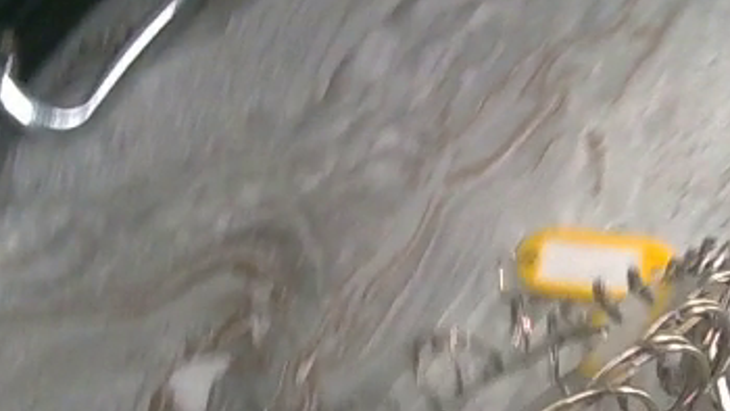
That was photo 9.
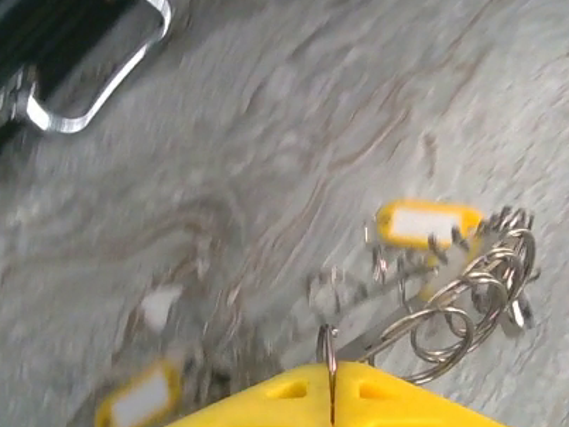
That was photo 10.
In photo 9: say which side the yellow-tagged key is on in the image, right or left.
right

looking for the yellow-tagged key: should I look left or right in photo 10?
right

